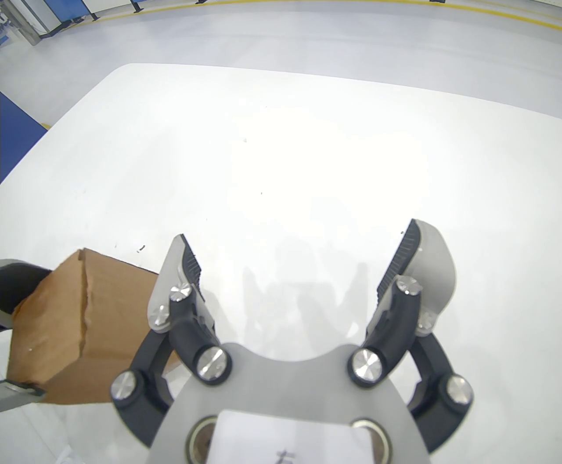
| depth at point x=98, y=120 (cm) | 42.6 |
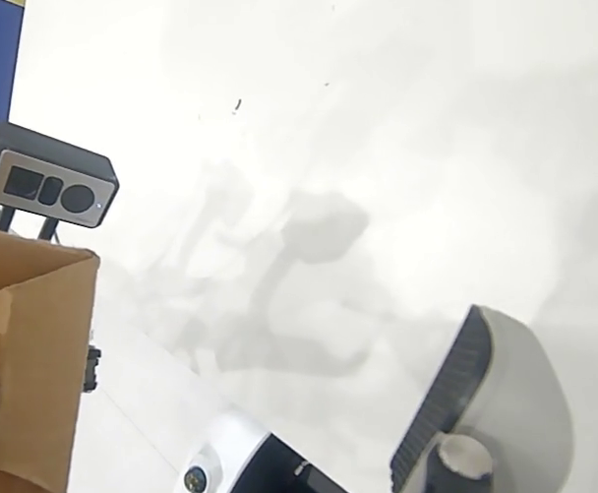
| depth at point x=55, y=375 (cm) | 12.8 |
